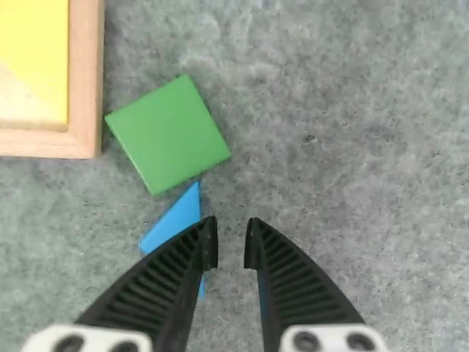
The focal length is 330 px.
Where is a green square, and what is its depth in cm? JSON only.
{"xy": [166, 131], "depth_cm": 12.7}
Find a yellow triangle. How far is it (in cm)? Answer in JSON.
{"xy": [33, 25], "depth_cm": 11.6}
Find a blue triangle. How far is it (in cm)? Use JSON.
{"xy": [183, 214], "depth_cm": 13.1}
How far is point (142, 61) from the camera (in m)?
0.132
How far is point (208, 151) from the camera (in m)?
0.129
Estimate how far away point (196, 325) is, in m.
0.144
